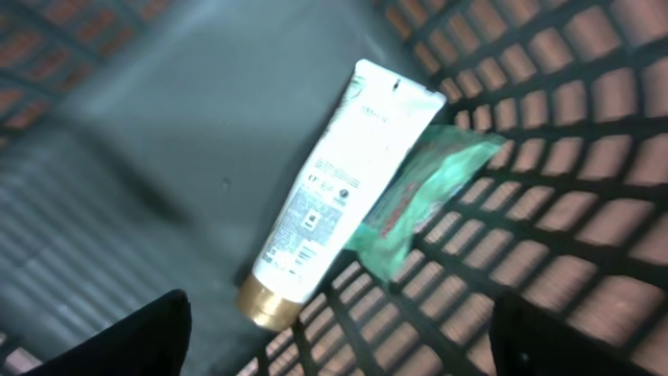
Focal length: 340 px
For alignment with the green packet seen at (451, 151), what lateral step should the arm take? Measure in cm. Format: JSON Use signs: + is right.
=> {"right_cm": 8.2}
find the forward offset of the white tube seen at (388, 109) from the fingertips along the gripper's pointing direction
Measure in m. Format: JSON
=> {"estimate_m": 0.187}
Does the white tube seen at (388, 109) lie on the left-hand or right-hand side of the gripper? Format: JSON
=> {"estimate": "right"}
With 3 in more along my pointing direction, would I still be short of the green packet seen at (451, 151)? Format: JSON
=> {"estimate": true}
